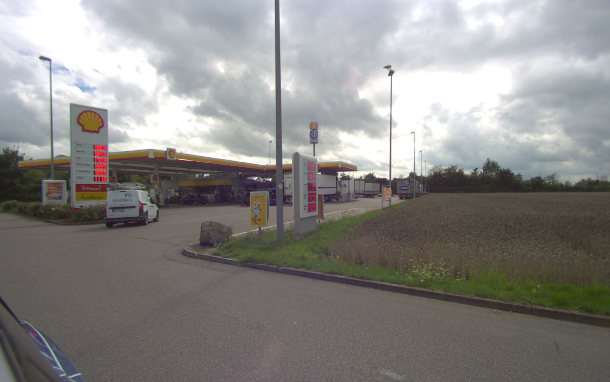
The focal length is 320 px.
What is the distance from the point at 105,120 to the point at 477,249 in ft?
75.0

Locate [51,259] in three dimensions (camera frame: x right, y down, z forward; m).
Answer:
(-6.02, 1.63, 7.67)

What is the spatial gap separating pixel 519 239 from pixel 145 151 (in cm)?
3121

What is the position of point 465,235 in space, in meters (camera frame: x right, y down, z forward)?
(3.90, 1.04, 7.48)

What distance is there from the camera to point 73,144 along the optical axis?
64.5 ft

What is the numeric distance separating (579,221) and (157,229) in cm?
1496

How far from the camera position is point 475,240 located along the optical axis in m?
7.39

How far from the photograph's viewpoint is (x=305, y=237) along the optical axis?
31.5 ft

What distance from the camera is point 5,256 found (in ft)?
26.5

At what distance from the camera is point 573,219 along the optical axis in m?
8.95

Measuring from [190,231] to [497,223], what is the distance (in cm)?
1116

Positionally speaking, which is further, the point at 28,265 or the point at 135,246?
the point at 135,246

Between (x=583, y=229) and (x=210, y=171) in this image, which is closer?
(x=583, y=229)

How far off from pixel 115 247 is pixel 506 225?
11705 millimetres

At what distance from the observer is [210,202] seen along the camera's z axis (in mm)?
50376

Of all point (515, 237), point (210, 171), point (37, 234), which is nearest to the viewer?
point (515, 237)

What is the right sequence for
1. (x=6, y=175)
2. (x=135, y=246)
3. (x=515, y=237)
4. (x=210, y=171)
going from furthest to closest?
(x=6, y=175), (x=210, y=171), (x=135, y=246), (x=515, y=237)

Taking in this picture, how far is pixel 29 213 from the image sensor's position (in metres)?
24.6

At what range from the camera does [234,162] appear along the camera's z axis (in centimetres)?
4309

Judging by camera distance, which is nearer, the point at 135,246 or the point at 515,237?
the point at 515,237

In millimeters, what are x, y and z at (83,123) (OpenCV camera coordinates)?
(-13720, -4032, 20027)

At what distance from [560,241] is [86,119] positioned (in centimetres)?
2395

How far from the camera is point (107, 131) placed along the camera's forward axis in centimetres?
2117
